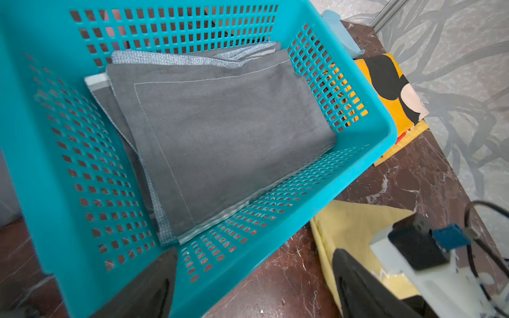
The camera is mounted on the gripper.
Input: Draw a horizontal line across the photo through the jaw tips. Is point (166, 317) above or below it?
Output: below
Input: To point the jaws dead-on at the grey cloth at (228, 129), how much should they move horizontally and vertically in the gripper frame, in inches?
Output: 1.3 inches left, then 0.4 inches up
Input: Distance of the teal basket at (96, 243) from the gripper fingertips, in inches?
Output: about 4.1 inches
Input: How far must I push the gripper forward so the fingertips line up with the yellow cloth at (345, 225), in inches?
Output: about 5.8 inches
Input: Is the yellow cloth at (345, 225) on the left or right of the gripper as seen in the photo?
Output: right
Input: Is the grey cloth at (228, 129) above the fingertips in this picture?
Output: yes
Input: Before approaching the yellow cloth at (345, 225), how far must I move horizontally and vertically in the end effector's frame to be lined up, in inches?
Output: 5.8 inches right, then 5.2 inches down
